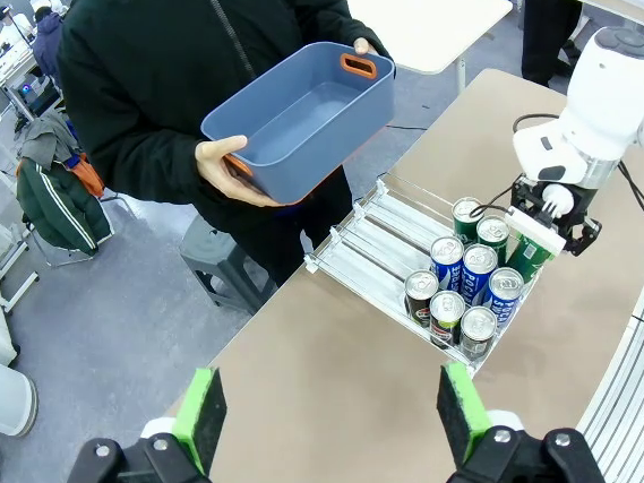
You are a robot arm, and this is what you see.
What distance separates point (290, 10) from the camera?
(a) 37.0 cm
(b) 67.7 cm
(b)
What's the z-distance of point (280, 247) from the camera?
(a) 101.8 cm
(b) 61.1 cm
(a)
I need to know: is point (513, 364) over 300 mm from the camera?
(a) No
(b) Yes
(b)
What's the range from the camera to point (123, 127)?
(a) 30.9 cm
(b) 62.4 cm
(b)
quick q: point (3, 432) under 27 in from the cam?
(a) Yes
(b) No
(b)
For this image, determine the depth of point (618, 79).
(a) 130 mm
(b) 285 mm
(b)
